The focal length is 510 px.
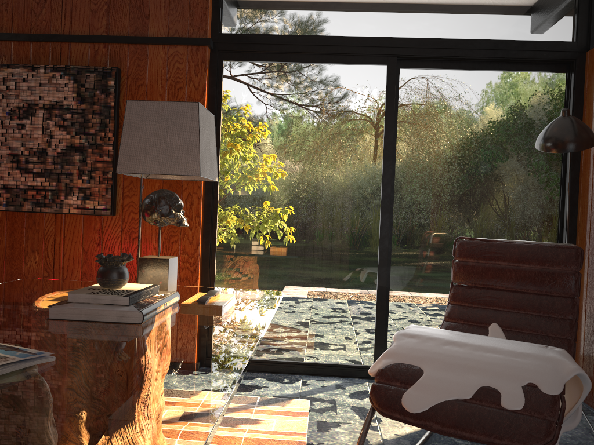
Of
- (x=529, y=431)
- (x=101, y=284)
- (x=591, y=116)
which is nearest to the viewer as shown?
(x=529, y=431)

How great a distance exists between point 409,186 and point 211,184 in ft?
3.91

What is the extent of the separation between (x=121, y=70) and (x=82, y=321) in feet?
6.60

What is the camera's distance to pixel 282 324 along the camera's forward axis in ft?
10.2

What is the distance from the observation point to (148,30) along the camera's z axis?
9.96 feet

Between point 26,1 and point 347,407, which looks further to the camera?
point 26,1

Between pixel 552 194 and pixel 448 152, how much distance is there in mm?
664

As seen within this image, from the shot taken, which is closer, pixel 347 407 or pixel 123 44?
pixel 347 407

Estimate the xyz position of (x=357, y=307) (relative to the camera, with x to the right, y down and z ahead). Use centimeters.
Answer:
(36, 51, 308)

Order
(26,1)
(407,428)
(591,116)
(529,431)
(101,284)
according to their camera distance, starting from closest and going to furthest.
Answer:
(529,431) → (101,284) → (407,428) → (591,116) → (26,1)

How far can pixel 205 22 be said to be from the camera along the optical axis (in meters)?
3.02

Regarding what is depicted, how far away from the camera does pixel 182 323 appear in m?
1.51

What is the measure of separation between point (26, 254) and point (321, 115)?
1.96m

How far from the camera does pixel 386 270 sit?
121 inches

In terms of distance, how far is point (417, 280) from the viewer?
3.10 meters

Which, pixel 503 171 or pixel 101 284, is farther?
pixel 503 171

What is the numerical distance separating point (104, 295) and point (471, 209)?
7.39 feet

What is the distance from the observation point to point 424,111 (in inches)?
121

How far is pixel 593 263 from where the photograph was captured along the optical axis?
9.13ft

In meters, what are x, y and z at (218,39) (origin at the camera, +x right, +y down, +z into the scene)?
(-0.47, -1.10, 3.08)

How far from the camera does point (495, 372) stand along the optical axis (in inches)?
64.8

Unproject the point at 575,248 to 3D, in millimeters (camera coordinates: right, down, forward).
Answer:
(1287, 119, 2376)

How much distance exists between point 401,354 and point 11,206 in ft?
8.02
